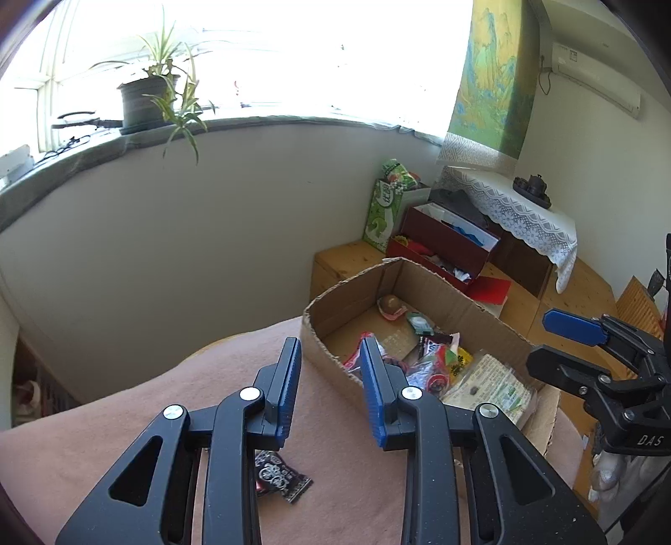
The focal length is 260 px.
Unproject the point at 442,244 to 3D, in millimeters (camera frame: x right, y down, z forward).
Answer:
(356, -109, 768)

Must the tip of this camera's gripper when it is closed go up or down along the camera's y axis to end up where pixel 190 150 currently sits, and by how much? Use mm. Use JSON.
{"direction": "up", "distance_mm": 297}

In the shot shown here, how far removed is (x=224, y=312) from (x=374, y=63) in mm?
1731

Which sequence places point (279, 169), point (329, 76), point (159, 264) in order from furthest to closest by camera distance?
point (329, 76) → point (279, 169) → point (159, 264)

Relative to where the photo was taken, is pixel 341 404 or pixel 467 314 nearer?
pixel 341 404

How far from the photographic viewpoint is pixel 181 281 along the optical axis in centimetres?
57.6

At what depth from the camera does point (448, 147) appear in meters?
0.912

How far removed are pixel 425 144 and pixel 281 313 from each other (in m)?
0.852

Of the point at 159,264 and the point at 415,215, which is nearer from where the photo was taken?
the point at 159,264

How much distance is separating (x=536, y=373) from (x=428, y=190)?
888 millimetres

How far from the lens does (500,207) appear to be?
89.4 centimetres

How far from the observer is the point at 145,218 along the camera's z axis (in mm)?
434

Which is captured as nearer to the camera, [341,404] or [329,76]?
[341,404]

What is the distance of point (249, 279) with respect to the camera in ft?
2.399

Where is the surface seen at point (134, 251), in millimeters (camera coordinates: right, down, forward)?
(-436, -61, 448)

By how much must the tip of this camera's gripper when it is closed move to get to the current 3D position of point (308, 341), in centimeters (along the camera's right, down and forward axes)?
(-2.0, 2.1, 9.6)

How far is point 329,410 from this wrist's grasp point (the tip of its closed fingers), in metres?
0.123

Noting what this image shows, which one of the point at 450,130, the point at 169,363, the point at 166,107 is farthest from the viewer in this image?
the point at 450,130

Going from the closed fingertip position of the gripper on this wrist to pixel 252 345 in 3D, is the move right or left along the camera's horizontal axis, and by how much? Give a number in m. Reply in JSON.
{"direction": "left", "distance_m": 0.084}

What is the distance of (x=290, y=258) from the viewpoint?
790 mm

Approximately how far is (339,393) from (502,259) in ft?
4.561

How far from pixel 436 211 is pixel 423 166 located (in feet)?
0.744

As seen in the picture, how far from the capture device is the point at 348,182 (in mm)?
758

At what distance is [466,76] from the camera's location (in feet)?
2.361

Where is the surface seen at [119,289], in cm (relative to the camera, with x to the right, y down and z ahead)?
(-50.1, 2.7, 45.9)

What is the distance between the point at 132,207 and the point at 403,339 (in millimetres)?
549

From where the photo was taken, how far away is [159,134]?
0.360 m
